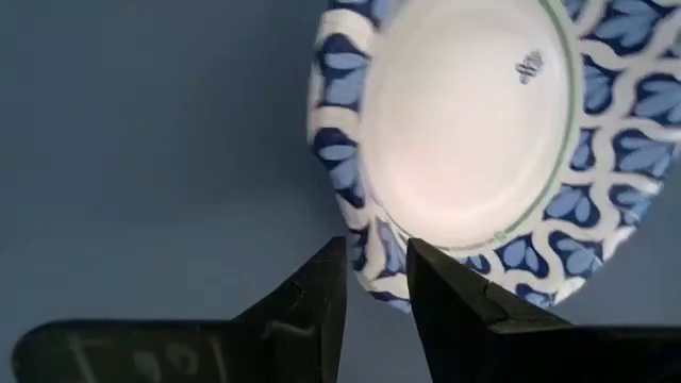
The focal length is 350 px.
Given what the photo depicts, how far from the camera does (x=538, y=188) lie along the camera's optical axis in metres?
0.15

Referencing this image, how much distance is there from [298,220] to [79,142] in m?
0.07

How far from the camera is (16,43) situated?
9.3cm

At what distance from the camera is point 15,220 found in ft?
0.34

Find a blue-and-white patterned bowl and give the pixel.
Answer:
(468, 117)

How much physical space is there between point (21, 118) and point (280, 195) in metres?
0.08

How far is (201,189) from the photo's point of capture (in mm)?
117

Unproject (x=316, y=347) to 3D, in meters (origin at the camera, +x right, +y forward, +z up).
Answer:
(-0.004, 0.057, -0.026)

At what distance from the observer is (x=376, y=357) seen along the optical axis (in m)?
0.16

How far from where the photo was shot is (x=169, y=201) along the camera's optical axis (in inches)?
4.50

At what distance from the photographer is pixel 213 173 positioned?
0.12 m

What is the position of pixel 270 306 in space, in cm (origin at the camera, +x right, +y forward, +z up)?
(-1.3, 6.3, -2.1)

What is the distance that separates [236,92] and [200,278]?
0.07 m

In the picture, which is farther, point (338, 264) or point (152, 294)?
point (152, 294)

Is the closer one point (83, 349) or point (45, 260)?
point (83, 349)

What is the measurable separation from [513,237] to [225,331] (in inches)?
5.64

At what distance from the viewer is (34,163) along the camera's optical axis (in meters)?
0.10

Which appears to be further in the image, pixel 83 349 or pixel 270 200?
pixel 270 200
